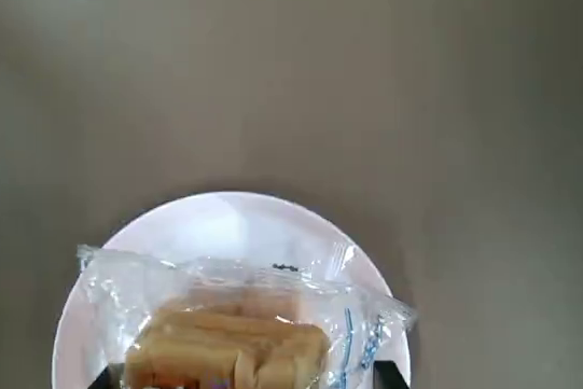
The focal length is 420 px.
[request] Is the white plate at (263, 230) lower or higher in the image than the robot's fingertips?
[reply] Higher
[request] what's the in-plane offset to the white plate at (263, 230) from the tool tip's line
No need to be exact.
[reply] Right 0 millimetres / up 39 millimetres
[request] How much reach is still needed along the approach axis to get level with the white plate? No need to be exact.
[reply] 79 millimetres
